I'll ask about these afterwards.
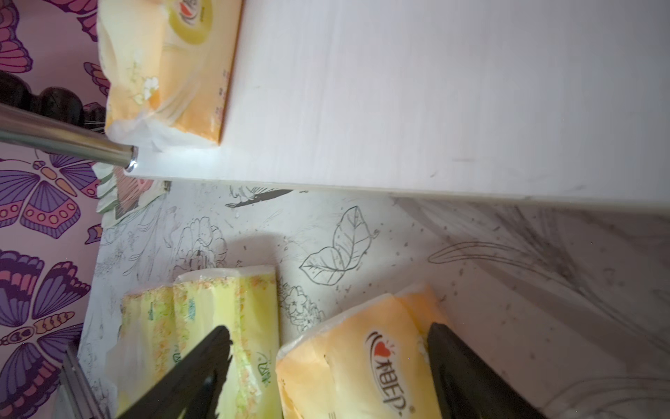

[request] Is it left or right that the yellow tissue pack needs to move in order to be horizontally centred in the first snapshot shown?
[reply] right
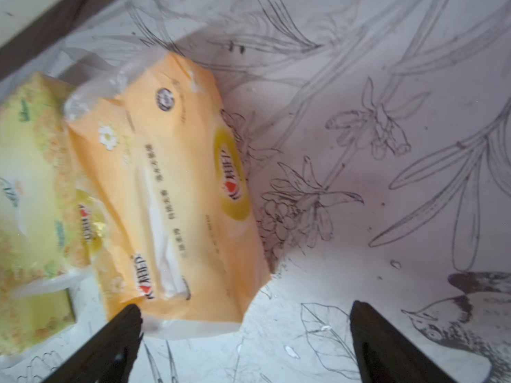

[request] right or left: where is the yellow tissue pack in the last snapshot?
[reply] left
